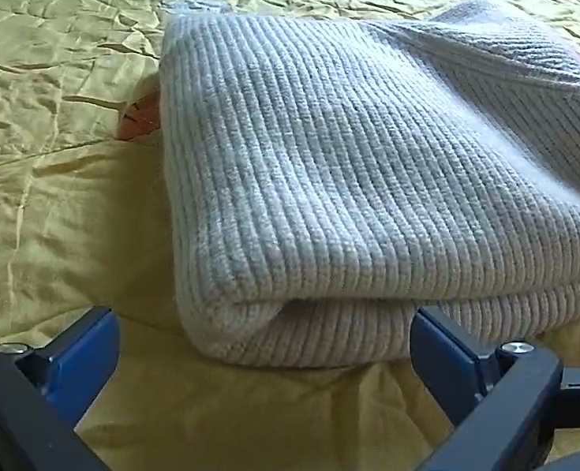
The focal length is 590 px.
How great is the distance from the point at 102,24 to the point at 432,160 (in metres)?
0.40

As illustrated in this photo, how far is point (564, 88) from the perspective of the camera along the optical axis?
10.12 inches

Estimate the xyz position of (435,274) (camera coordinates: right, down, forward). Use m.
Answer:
(0.049, 0.014, 0.198)

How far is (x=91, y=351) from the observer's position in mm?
119

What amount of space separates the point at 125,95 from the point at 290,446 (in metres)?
0.28

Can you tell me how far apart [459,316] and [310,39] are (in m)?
0.15

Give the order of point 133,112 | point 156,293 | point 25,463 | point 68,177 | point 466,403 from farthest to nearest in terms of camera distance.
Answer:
point 133,112 > point 68,177 > point 156,293 > point 466,403 > point 25,463

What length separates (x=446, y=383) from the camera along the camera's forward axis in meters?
0.12

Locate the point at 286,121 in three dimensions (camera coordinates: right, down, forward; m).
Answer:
(-0.001, -0.044, 0.225)

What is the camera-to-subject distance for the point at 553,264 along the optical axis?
8.30 inches

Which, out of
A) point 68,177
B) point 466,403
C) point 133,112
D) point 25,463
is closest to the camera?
point 25,463

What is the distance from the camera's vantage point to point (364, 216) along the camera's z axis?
20.4 centimetres

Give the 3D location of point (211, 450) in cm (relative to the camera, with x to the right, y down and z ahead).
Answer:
(-2.5, 7.1, 18.3)

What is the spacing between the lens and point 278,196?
7.82 inches

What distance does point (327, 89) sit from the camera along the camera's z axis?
0.24 meters

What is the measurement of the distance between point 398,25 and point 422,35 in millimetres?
18

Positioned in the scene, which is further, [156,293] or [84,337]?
[156,293]

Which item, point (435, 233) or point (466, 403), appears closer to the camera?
point (466, 403)

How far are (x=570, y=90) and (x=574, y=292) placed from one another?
0.322 feet

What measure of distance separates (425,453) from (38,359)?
136 millimetres

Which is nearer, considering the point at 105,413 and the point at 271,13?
the point at 105,413

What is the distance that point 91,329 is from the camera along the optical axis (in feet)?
0.40

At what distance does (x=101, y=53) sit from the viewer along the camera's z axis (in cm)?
45.1
